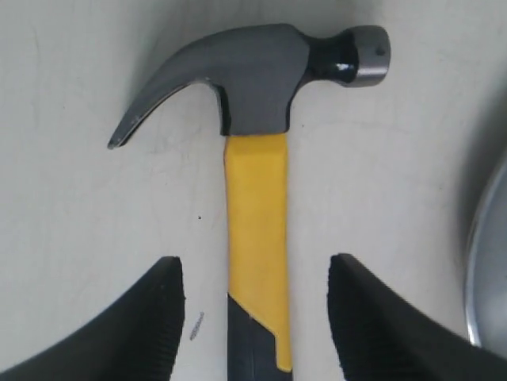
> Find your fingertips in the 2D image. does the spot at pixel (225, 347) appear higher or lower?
lower
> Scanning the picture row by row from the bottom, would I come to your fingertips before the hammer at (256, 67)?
yes
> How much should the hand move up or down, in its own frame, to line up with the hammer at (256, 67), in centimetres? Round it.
up by 6 centimetres
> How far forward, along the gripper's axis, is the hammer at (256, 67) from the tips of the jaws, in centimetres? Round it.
4 centimetres
